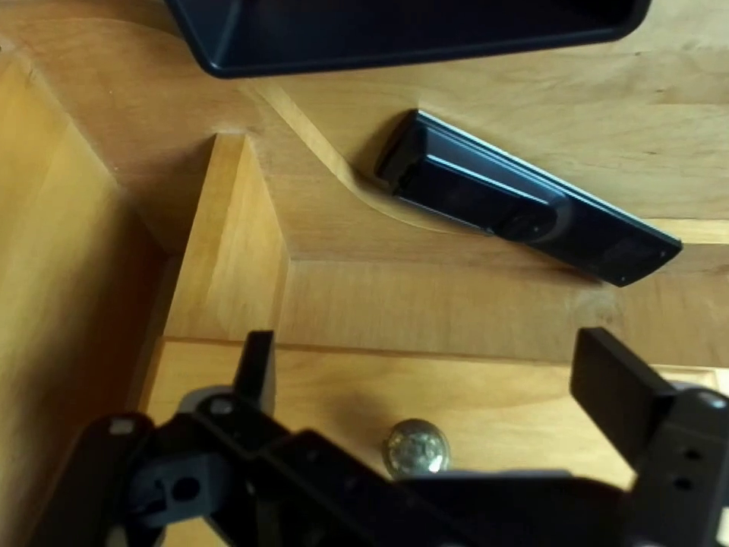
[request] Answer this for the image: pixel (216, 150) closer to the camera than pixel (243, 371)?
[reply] Nope
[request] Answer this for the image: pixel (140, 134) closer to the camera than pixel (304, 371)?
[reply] Nope
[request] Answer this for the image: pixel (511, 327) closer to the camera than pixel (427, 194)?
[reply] Nope
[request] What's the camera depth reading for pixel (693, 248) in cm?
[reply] Roughly 36.8cm
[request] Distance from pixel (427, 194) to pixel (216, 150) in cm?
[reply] Roughly 11.9cm
